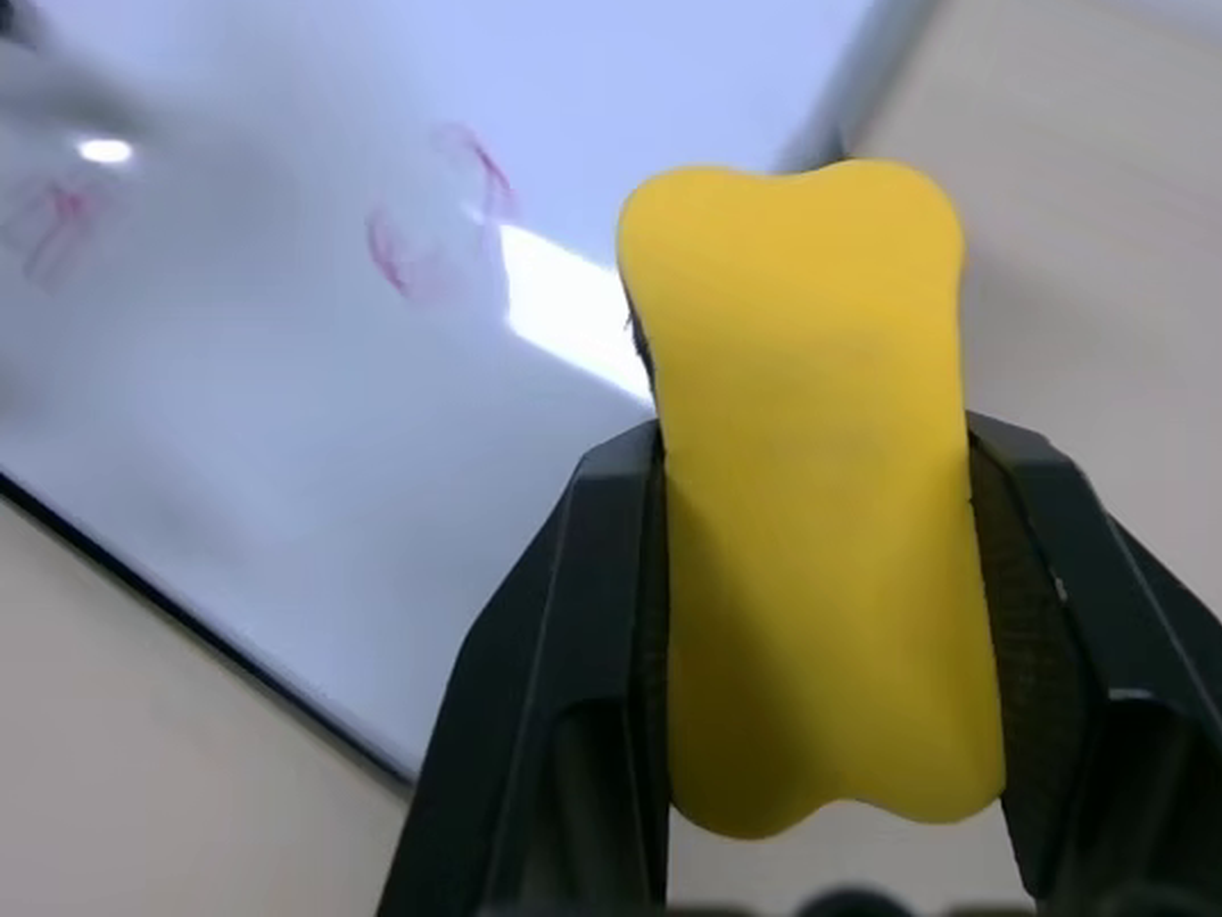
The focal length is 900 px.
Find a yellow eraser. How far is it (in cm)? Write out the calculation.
Pixel: (808, 510)
Edges: (785, 177), (833, 798)
Span in the image = √((833 − 785)² + (798 − 177)²) = 623 px
True span ≈ 6.3 cm
Distance from the camera = focal length × true span ÷ span in the image = 900 × 6.3 ÷ 623 = 9.1 cm
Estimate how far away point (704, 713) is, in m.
0.08
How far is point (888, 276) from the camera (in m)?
0.10
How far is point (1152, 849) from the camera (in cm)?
6.5
